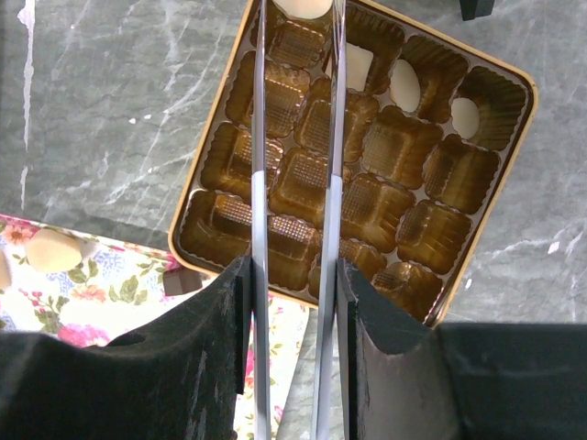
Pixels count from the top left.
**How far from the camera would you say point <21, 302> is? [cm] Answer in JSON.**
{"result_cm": 29.7}

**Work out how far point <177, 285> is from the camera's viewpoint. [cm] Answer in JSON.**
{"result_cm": 27.9}

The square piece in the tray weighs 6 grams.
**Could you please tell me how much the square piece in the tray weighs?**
The square piece weighs 6 grams.

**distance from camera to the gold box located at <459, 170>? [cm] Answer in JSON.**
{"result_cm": 25.0}

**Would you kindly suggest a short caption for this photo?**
A gripper reaches over a divided tray of small pale pieces.

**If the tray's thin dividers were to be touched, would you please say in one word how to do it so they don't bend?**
Gently

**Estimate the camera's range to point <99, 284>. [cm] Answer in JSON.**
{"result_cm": 29.6}

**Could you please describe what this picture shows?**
A gripper's two long fingers reach over a brown, gold-rimmed compartment tray holding a few cream-coloured pieces, on a grey marbled surface beside a floral-patterned sheet.

